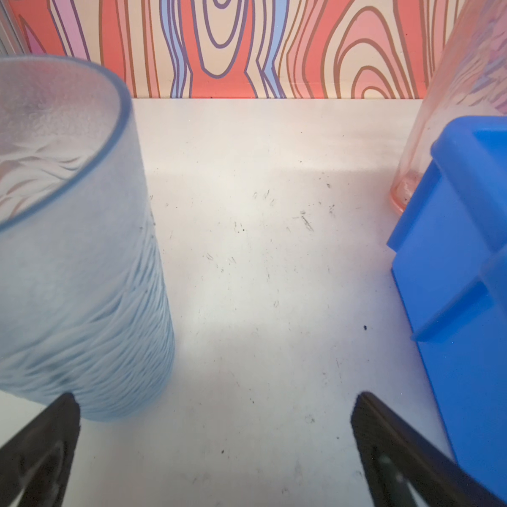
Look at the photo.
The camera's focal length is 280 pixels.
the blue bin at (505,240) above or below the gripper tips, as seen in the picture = above
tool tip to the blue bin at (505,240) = 119 millimetres
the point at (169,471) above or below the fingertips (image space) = below
